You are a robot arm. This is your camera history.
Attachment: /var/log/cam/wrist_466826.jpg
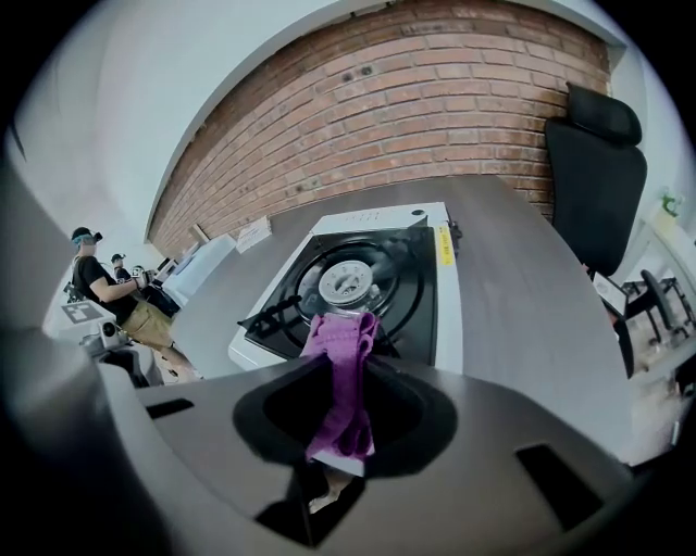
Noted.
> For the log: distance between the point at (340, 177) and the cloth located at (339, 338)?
~74.0 centimetres
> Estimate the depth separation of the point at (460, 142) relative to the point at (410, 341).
The point at (460, 142) sits 29.9 centimetres further back.
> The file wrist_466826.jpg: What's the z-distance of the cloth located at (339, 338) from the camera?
The depth is 9.8 centimetres.
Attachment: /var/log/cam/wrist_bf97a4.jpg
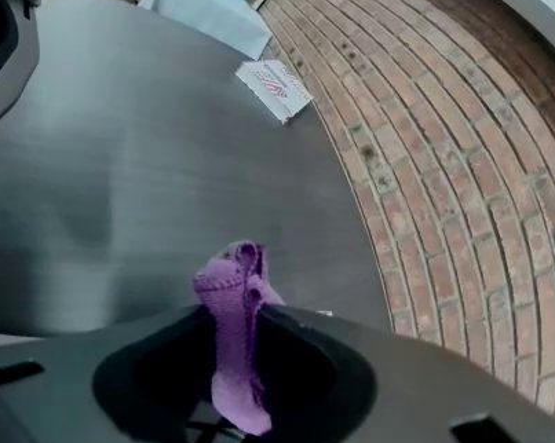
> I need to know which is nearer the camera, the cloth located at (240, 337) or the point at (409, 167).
The cloth located at (240, 337), it seems.
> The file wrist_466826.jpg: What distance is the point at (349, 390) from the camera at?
I'd say 9.7 centimetres.
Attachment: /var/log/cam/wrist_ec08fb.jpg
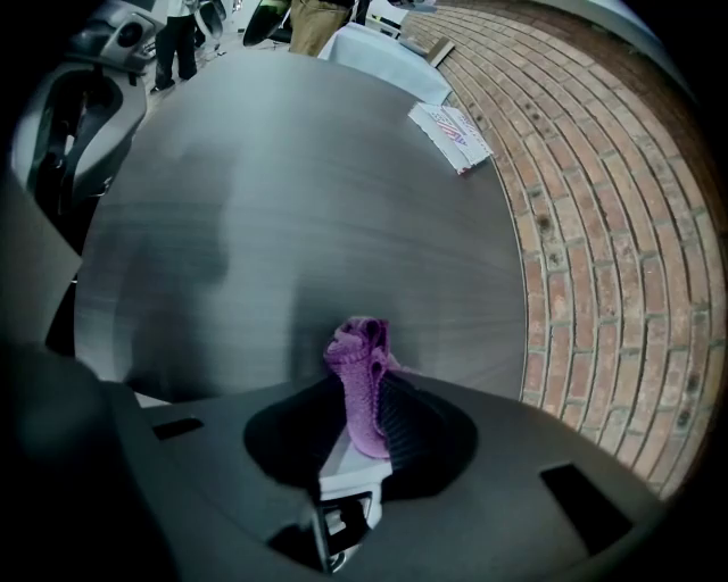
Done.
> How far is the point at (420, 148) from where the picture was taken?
I'd estimate 25.6 centimetres.
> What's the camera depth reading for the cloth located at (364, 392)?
That's 9.2 centimetres.
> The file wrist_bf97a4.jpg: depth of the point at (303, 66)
74.0 centimetres.
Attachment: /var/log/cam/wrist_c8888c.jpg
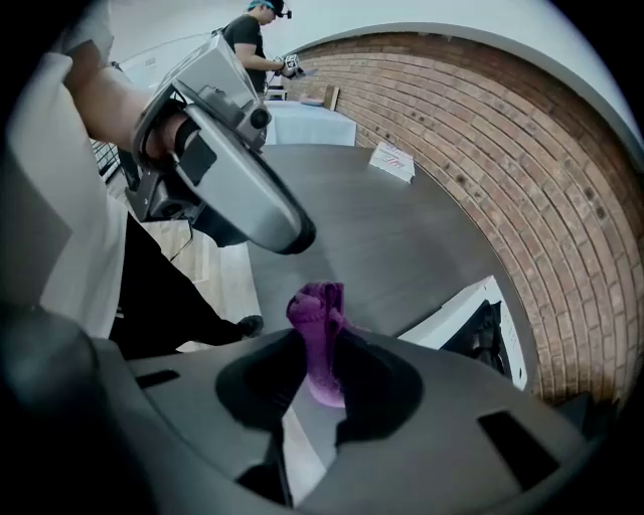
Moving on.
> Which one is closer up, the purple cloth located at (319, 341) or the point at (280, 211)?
The point at (280, 211), it seems.
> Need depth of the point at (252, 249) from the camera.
Around 24.5 centimetres.
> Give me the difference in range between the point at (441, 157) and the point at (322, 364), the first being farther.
That's about 42.9 centimetres.
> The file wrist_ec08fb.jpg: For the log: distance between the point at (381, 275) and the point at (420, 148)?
It's about 26.7 centimetres.
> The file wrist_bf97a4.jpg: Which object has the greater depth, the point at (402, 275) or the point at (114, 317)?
It would be the point at (402, 275).
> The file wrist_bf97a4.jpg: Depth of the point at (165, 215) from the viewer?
Around 20.2 centimetres.
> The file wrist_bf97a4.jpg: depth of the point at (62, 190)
Close to 12.9 centimetres.
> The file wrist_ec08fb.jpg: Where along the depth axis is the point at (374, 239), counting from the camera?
18.9 centimetres.
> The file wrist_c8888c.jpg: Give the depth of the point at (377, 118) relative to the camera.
I'd say 74.7 centimetres.
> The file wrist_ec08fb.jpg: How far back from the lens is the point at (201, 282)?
It's about 11.7 centimetres away.
